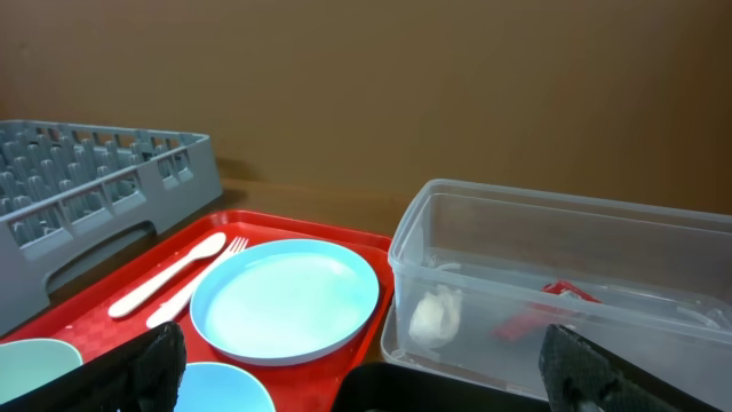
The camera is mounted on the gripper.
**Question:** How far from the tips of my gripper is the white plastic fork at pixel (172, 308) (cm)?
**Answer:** Roughly 33.8 centimetres.

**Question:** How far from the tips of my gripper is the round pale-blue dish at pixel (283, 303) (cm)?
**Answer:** Roughly 30.2 centimetres.

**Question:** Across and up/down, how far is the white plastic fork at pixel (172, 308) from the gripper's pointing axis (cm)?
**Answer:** Left: 19.1 centimetres / down: 17.5 centimetres.

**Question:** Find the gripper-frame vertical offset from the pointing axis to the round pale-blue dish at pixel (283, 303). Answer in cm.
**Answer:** Down: 17.8 centimetres.

